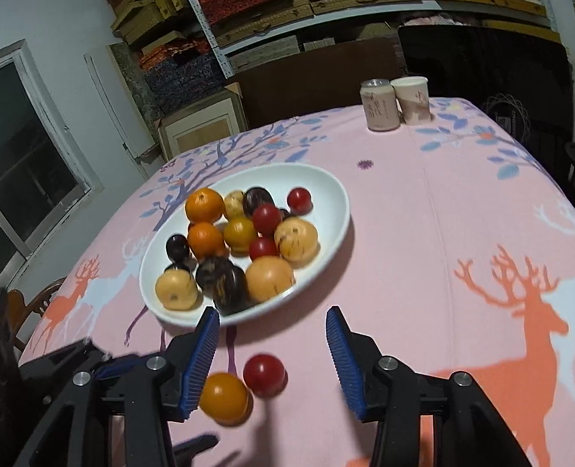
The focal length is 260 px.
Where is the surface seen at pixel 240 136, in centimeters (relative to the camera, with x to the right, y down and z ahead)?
(-12.2, -25.9, 65.9)

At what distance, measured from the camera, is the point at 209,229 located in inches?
10.78

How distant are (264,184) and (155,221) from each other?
0.23 meters

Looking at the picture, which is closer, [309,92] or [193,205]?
[193,205]

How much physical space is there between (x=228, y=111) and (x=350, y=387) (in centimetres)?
147.0

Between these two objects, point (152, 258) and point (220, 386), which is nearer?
point (220, 386)

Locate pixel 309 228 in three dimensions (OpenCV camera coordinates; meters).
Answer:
(0.020, -0.005, 0.242)

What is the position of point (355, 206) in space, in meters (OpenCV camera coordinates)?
(0.080, -0.032, 0.303)

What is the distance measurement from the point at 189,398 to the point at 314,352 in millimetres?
137

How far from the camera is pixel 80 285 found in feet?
1.20

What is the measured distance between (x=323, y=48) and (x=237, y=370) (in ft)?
4.37

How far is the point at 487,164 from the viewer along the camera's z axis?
27.0 centimetres

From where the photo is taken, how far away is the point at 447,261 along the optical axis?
0.664 ft

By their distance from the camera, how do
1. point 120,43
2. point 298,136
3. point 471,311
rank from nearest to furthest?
1. point 471,311
2. point 298,136
3. point 120,43

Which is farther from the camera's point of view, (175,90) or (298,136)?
(175,90)

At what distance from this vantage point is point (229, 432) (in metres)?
0.15

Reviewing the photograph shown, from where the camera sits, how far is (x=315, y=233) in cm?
24.4

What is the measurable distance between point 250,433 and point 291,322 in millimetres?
99

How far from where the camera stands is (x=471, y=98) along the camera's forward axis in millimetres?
867

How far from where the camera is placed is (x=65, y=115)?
0.95 meters

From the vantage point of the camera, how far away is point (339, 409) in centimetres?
14.6

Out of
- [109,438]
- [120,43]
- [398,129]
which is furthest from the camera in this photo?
[120,43]

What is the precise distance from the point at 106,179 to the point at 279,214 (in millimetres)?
1475
